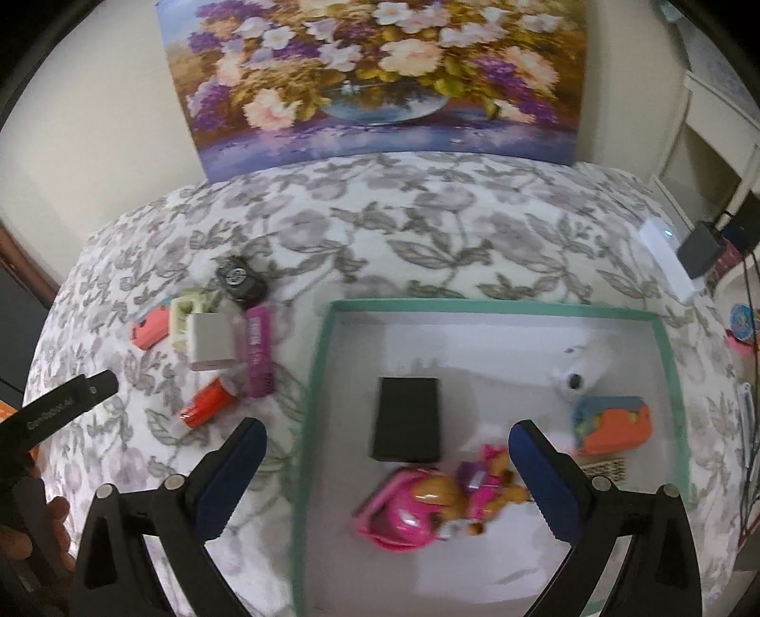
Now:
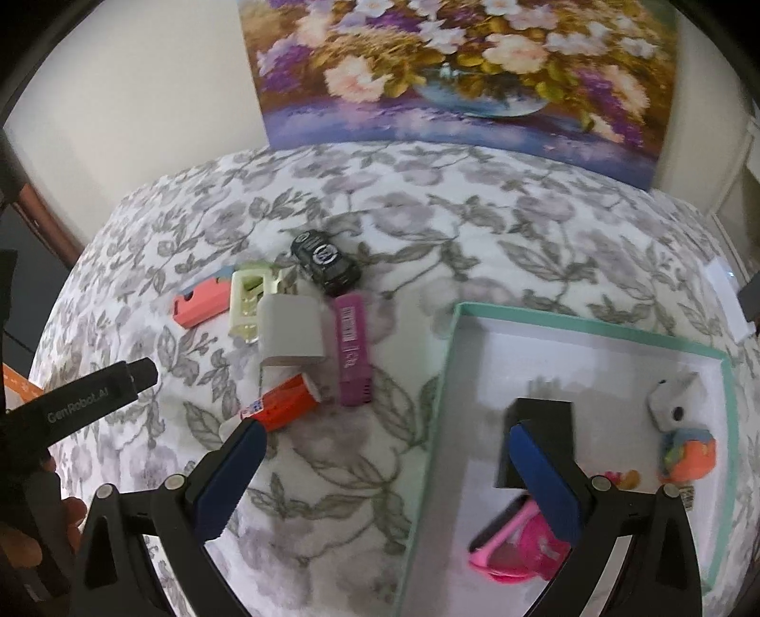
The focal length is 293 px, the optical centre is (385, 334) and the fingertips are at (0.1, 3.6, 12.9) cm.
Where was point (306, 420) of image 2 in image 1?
[227, 412]
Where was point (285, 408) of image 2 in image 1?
[211, 403]
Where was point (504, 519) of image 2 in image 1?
[380, 489]
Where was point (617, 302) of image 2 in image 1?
[514, 278]
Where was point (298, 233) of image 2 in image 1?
[222, 260]
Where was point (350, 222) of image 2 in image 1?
[261, 245]
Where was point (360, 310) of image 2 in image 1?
[265, 318]
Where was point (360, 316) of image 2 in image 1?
[265, 323]
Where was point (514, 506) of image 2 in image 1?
[389, 477]
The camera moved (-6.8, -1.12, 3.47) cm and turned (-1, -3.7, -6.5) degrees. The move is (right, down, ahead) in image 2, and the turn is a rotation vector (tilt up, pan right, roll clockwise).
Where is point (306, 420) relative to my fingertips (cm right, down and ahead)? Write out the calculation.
Match in image 1: (227, 412)
Lens distortion: too large to triangulate
Depth ≈ 18.1 cm
Right of the camera ≈ -5.1 cm
Down from the camera ≈ 5.7 cm
Offset = (right, down, depth) - fingertips = (-5.1, 5.7, 18.1) - (0.1, 3.6, 12.9) = (-5.2, 2.1, 5.2) cm
Between the fingers? no
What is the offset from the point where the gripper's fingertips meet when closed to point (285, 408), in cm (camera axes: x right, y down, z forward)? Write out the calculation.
Match in image 1: (211, 403)
Lens distortion: too large to triangulate
Depth ≈ 16.7 cm
Right of the camera ≈ -6.0 cm
Down from the camera ≈ 4.5 cm
Offset = (right, down, depth) - fingertips = (-6.0, 4.5, 16.7) - (0.1, 3.6, 12.9) = (-6.1, 0.9, 3.8) cm
Between the fingers? no
